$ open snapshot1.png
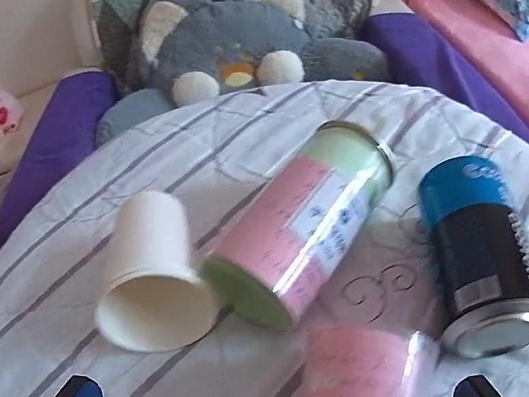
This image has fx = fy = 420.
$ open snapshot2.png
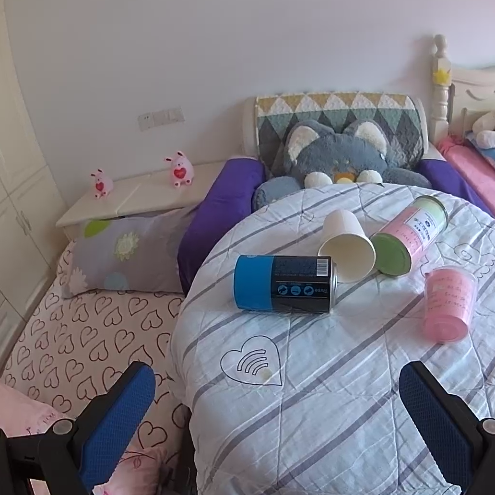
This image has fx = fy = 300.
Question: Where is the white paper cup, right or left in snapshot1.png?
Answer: Left.

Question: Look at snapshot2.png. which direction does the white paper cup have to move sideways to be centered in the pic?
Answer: Left.

